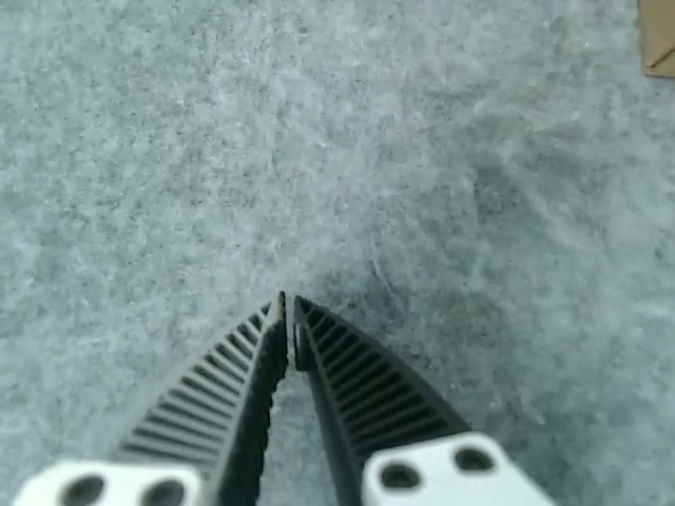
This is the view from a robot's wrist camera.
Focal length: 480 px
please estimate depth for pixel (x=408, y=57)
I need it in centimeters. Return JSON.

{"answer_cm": 16.2}

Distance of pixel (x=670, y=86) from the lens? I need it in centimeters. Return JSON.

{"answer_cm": 15.9}

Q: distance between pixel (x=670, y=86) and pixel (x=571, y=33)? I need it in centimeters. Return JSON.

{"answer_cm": 3.7}

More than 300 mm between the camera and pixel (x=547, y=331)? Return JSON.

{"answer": false}

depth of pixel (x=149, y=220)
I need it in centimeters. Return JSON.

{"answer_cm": 15.3}

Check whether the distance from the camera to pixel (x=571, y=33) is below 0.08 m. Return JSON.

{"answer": false}

